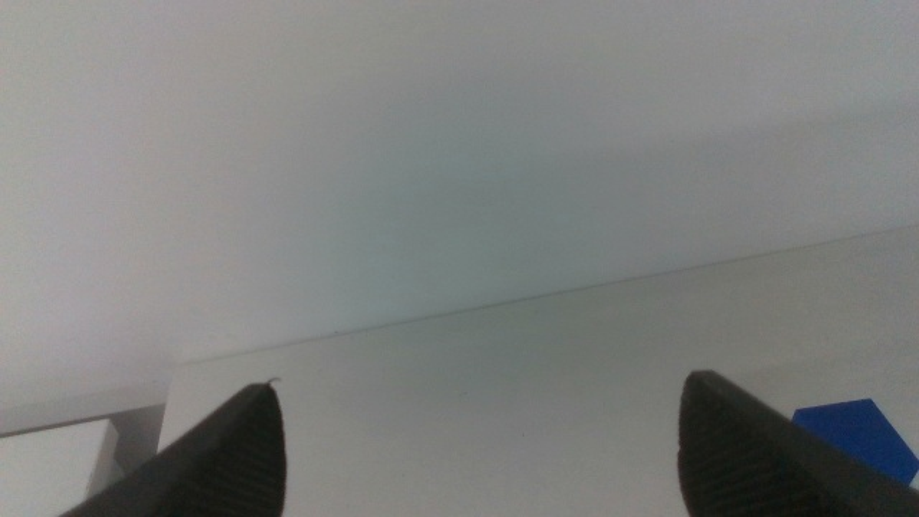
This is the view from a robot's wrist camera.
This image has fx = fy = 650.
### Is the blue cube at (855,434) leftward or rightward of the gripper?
right

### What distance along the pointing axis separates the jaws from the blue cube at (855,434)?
24.2 cm

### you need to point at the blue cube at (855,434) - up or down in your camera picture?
down

